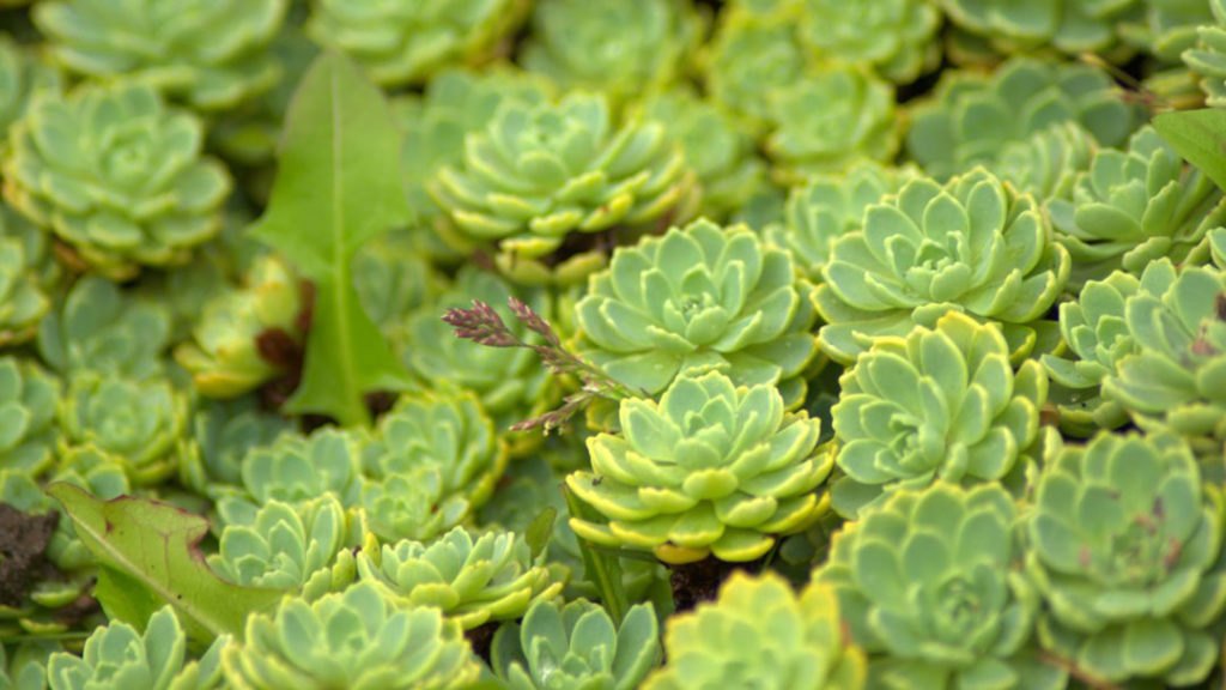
the green succulent rosette seen at (704,473) size along longest axis (cm) = 6.0
the serrated leaf seen at (337,225) distance from lens (cm) = 50.8
grip width for the serrated leaf seen at (337,225) (cm) = 4.3
object length the serrated leaf seen at (337,225) (cm) = 10.6
